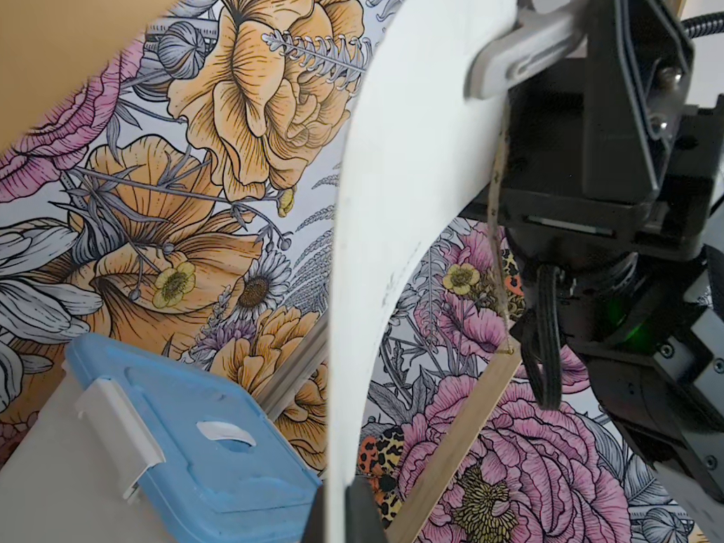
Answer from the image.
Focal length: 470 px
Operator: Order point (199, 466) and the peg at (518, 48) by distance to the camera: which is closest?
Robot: Pretty sure it's the peg at (518, 48).
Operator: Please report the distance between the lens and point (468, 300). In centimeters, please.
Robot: Somewhere near 86.0 centimeters.
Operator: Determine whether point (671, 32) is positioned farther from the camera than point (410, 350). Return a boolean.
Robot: False
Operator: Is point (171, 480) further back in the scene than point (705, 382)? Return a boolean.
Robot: True
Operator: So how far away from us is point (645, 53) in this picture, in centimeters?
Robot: It's roughly 15.9 centimeters from the lens.
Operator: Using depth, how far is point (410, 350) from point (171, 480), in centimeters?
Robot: About 54.6 centimeters.
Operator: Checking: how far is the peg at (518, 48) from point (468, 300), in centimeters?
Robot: Estimated: 74.1 centimeters.
